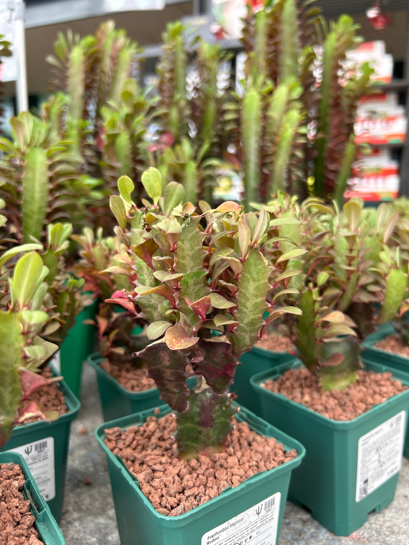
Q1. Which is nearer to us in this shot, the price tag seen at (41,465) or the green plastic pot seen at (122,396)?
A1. The price tag.

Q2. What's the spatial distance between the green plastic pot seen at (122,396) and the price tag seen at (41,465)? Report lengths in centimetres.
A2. 9.5 centimeters.

